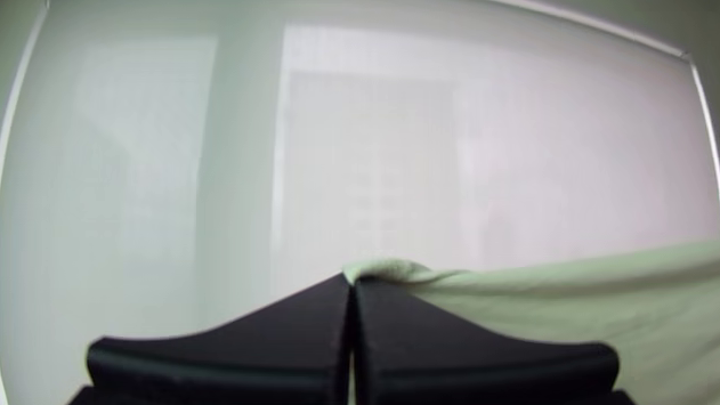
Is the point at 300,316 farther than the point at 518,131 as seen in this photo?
No

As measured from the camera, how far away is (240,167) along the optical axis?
0.647m

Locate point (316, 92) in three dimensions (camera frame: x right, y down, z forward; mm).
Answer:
(-78, -197, 689)

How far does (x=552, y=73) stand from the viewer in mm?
766

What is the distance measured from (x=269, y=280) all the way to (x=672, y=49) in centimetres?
125.4

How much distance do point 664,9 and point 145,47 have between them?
149.3cm

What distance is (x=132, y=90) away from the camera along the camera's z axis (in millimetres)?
644

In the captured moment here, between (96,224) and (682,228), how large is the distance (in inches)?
51.05

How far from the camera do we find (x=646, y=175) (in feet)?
2.481

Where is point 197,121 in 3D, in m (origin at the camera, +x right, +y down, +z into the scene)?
(-0.288, -0.142, 0.651)

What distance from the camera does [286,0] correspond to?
0.719 m

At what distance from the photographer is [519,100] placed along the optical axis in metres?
0.740

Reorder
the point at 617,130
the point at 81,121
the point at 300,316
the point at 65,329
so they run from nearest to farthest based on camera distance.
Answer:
1. the point at 300,316
2. the point at 65,329
3. the point at 81,121
4. the point at 617,130

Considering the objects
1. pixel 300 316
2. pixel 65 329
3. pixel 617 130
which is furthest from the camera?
pixel 617 130

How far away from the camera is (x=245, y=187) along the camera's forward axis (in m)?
0.643

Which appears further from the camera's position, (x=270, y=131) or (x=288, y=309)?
(x=270, y=131)

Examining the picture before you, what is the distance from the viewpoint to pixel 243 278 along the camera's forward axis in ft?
2.021

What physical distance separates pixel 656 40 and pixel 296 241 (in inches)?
44.05

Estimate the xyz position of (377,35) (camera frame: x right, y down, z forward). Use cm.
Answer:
(3.4, -32.7, 72.7)

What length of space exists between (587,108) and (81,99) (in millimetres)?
1077

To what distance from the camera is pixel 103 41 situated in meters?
0.653

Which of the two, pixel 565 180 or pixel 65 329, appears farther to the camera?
pixel 565 180

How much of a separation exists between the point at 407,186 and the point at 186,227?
0.384m
